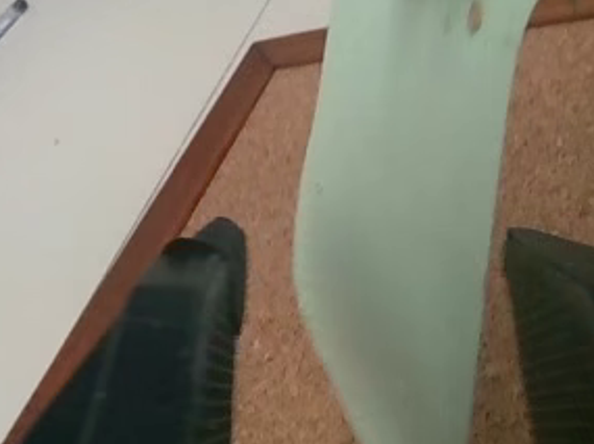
What's the z-distance of the spot at pixel (99, 317) from the camera?
a. 23.7 centimeters b. 46.7 centimeters
a. 23.7 centimeters
Distance from camera: which is greater, the spot at pixel (44, 17) or the spot at pixel (528, 244)?
a. the spot at pixel (44, 17) b. the spot at pixel (528, 244)
a. the spot at pixel (44, 17)
For my depth test, please say which of the spot at pixel (557, 144) and the spot at pixel (432, 21) is the farther object.
a. the spot at pixel (557, 144) b. the spot at pixel (432, 21)
a. the spot at pixel (557, 144)
What depth does the camera see the spot at pixel (557, 226) at?
a. 36.6 centimeters b. 18.1 centimeters
b. 18.1 centimeters
i need the depth for the spot at pixel (580, 82)
a. 21.1 centimeters b. 9.7 centimeters c. 45.7 centimeters
a. 21.1 centimeters
Give the 3D distance separating the spot at pixel (580, 82) and the spot at pixel (557, 226).
a. 5.0 centimeters b. 2.5 centimeters
a. 5.0 centimeters
